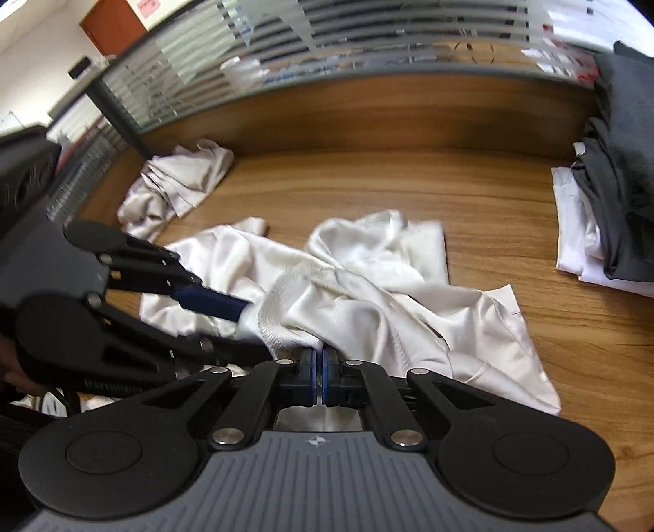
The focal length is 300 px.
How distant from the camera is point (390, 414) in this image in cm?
6.3

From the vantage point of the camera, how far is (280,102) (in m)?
0.473

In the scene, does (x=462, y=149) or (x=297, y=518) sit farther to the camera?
(x=462, y=149)

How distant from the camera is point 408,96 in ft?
1.281

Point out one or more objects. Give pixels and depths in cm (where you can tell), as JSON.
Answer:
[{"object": "wooden tabletop", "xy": [409, 184], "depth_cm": 42.3}, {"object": "crumpled cream satin garment", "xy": [393, 303]}]

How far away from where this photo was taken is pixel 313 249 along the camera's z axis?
37.9 cm

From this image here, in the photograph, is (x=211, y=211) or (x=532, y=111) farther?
(x=211, y=211)

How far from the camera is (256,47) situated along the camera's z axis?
0.392m

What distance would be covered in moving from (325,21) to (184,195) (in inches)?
17.11

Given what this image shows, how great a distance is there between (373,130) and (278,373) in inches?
18.62

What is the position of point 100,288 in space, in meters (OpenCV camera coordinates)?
(-0.110, 0.008, 0.125)

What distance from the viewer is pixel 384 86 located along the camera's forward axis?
15.34 inches

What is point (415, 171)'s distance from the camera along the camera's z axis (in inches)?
17.01

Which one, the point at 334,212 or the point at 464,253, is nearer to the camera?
the point at 464,253

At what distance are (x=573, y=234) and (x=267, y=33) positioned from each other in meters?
0.505

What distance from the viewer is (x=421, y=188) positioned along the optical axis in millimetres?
413

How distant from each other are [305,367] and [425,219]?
0.330m

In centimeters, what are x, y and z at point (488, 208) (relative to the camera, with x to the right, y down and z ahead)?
(22.0, -8.3, 35.7)
